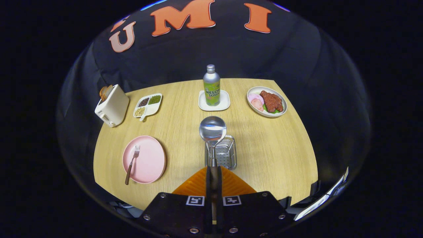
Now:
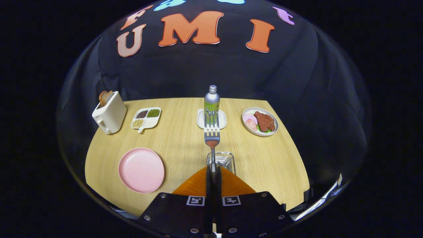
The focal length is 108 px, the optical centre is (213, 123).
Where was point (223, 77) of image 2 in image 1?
[224, 58]
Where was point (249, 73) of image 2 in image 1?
[252, 52]
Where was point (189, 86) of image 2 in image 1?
[190, 69]
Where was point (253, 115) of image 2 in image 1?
[259, 94]
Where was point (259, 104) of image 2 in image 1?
[265, 83]
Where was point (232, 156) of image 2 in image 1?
[235, 140]
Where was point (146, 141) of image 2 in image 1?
[148, 128]
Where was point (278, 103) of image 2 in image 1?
[286, 83]
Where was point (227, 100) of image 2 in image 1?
[230, 80]
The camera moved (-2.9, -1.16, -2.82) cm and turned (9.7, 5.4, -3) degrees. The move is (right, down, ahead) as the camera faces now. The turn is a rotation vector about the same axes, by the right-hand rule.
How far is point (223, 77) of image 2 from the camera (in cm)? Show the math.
In image 1: (224, 58)
Lens distortion: too large to triangulate
Estimated depth ~ 61.3 cm
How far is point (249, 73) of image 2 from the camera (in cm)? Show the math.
In image 1: (252, 52)
Lens distortion: too large to triangulate
Estimated depth ~ 58.9 cm
